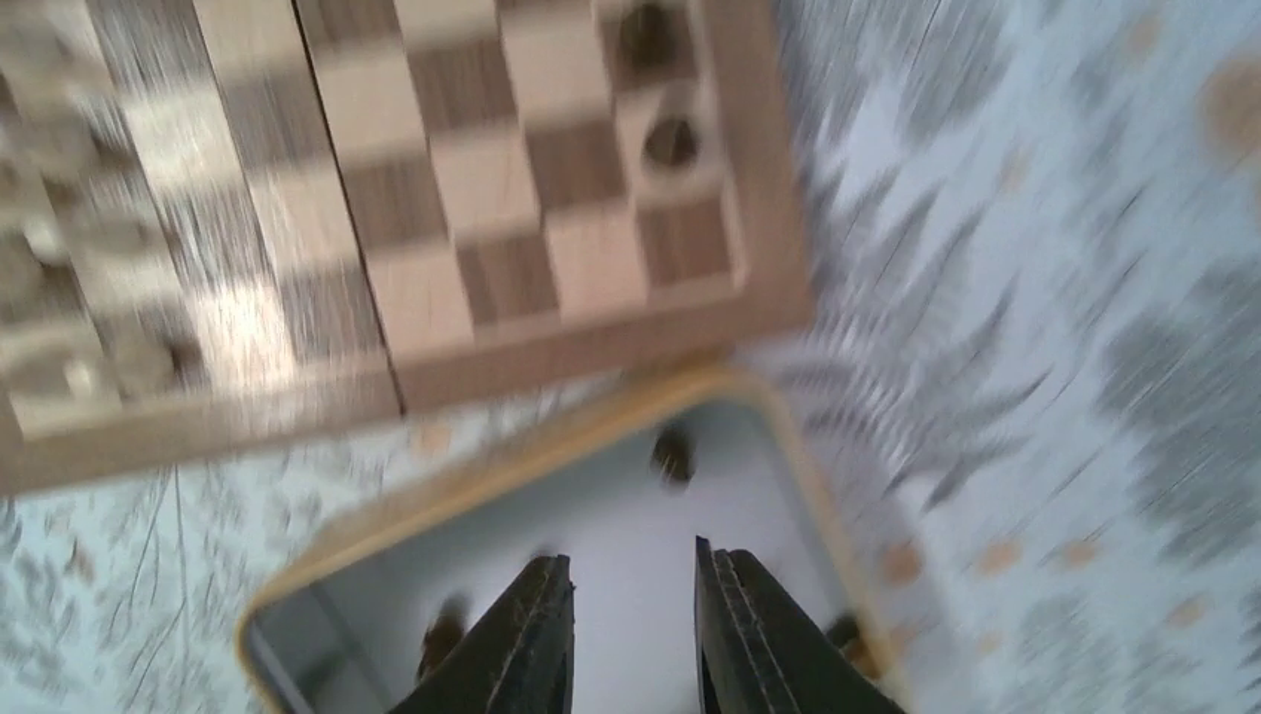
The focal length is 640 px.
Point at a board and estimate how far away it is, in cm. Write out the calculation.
Location: (448, 241)
Opposite edges: (78, 246), (802, 246)
Span in the image = 802 − 78 = 724 px
True span ≈ 23.1 cm
Distance from the camera = focal length × true span / span in the image = 640 × 23.1 / 724 = 20.4 cm
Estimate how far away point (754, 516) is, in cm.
25.2
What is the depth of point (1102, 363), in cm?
25.6
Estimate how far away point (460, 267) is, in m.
0.206
